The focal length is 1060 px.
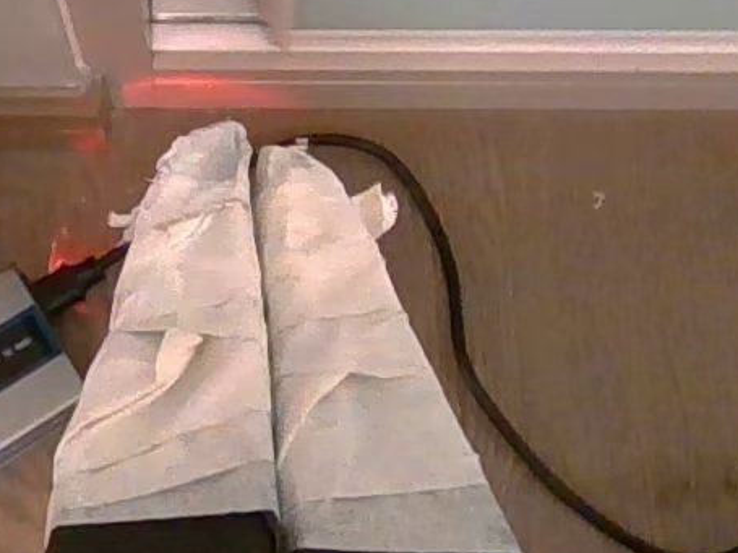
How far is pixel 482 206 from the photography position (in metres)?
0.785

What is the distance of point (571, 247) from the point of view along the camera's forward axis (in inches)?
30.90

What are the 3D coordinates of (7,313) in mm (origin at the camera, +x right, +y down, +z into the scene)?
(-234, 25, 661)

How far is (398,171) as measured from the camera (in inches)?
30.72

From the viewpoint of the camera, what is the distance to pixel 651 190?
2.646 ft

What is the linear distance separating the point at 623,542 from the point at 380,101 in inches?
13.23

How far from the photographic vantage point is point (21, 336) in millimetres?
658

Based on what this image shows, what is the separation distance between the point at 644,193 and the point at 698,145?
0.186 feet

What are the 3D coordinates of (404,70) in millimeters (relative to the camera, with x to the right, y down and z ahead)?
(22, -145, 754)

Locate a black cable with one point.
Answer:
(558, 488)

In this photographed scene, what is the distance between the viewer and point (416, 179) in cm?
78.3

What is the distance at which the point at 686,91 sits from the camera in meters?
0.808

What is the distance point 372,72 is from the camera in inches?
29.54

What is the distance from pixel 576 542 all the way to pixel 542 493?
0.115 ft

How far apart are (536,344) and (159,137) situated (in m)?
0.300
